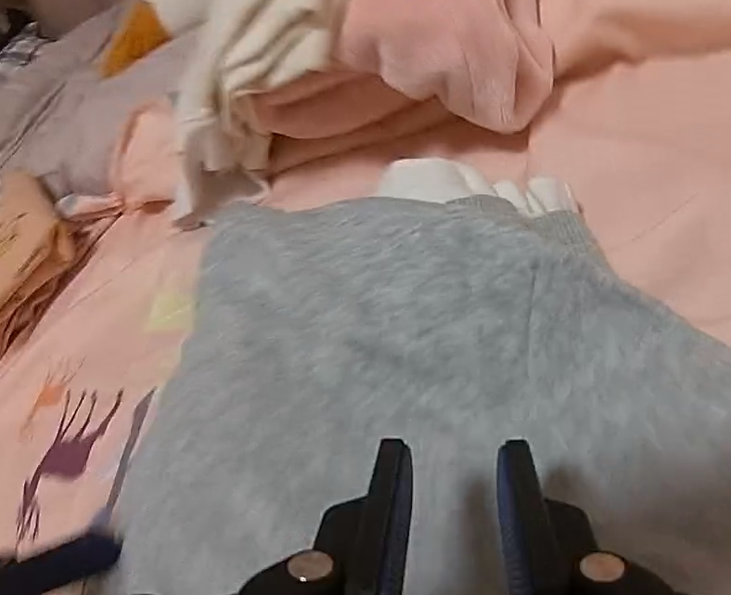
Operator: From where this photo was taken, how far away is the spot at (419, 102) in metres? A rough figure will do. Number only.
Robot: 0.31
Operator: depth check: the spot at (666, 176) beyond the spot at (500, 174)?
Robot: no
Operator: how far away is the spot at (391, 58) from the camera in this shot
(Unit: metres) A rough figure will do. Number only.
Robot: 0.24
